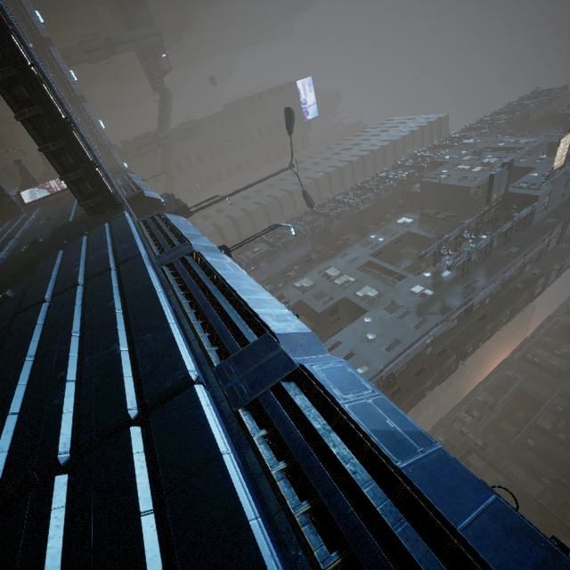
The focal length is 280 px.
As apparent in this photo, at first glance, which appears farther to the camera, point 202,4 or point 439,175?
point 202,4

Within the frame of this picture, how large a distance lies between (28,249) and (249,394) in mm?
15838

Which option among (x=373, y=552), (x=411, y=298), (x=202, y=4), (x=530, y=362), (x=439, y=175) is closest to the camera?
(x=373, y=552)

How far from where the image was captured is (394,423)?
12.4 ft

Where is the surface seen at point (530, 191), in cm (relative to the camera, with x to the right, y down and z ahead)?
(2253, -863, 2617)

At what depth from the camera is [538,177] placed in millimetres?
27609

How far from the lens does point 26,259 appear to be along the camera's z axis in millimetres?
12633

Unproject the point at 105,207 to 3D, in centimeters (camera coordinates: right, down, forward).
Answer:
(-950, -413, 1509)

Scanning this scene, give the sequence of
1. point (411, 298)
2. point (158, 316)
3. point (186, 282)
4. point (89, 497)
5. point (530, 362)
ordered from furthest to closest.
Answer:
point (530, 362)
point (411, 298)
point (186, 282)
point (158, 316)
point (89, 497)

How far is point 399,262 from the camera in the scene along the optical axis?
30.5m

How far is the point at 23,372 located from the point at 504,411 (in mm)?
52676

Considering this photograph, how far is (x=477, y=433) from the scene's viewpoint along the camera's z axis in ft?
120

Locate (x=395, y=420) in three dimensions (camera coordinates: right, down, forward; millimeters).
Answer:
(1493, 1829, 3838)

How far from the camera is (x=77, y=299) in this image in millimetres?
7480

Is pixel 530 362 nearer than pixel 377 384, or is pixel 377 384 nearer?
pixel 377 384

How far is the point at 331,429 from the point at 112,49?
207ft

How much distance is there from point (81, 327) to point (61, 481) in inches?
152

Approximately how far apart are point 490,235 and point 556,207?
11.2 m

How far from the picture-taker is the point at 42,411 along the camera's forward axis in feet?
14.8

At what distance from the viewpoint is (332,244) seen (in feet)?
113

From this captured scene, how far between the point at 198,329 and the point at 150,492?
9.91 ft

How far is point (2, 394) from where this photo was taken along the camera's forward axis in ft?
16.9

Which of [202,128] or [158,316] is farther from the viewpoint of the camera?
[202,128]
